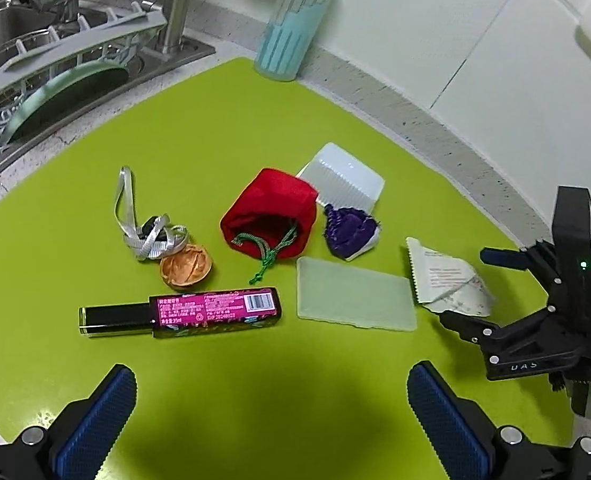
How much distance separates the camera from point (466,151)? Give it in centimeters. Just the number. 41.3
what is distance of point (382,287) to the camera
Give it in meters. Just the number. 0.268
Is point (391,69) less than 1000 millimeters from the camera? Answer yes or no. yes
